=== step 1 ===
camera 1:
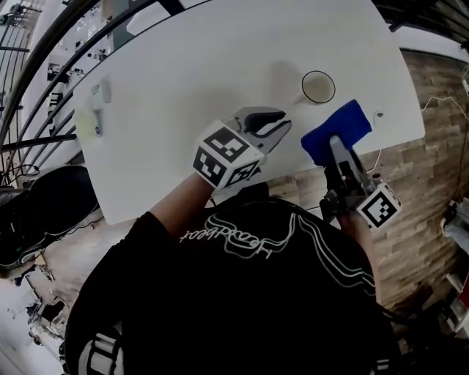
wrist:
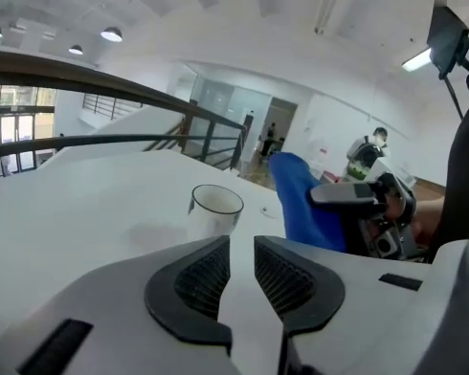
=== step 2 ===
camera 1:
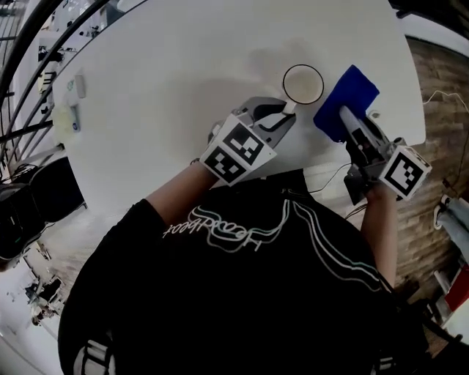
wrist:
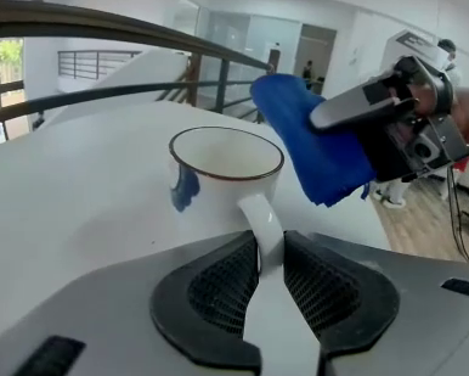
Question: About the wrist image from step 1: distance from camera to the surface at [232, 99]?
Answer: ~13.6 feet

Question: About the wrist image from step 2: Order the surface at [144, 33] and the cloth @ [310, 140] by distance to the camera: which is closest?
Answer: The cloth @ [310, 140]

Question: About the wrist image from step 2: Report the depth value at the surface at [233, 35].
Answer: ~11.5 feet

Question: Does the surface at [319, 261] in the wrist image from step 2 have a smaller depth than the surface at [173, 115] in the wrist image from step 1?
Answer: Yes

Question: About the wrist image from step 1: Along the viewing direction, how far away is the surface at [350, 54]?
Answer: ~5.7 feet

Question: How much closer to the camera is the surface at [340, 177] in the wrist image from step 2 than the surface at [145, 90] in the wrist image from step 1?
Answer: 1.2 feet

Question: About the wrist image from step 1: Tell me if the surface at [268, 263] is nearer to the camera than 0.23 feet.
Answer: No

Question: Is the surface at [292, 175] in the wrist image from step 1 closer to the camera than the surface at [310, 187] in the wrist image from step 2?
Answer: No

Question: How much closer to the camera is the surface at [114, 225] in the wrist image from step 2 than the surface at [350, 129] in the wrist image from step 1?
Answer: 6.9 feet

